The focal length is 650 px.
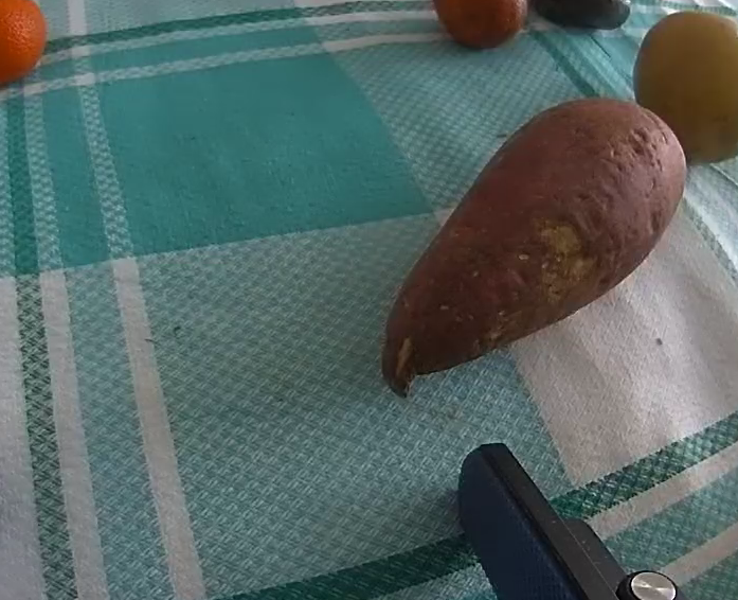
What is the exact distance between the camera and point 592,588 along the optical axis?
78mm

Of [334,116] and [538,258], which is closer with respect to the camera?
[538,258]

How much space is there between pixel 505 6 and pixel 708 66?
0.069 metres

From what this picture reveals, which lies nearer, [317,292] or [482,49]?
[317,292]

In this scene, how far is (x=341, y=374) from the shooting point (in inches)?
5.19

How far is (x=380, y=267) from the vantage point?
0.150 meters

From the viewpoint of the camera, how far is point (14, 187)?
5.71 inches

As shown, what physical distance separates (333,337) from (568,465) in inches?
2.23

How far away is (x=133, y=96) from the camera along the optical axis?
0.562ft

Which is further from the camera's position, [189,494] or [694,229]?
[694,229]

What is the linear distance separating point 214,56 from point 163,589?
153mm

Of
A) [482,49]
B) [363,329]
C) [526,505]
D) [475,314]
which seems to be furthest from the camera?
[482,49]

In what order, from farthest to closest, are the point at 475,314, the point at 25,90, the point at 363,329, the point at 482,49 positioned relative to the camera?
the point at 482,49, the point at 25,90, the point at 363,329, the point at 475,314

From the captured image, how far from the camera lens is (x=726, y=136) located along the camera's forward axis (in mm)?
178

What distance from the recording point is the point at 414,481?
0.122 m

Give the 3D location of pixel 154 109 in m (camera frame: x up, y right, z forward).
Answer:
(0.053, -0.058, 0.169)

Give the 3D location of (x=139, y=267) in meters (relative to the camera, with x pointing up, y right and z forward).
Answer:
(0.007, -0.050, 0.138)

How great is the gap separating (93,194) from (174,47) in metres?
0.068

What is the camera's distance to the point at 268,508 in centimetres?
11.4

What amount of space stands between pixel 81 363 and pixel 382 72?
126 mm

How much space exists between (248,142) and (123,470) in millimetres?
92

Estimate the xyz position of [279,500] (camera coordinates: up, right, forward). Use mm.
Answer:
(-37, -15, 115)

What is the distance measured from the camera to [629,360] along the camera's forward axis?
0.145 meters
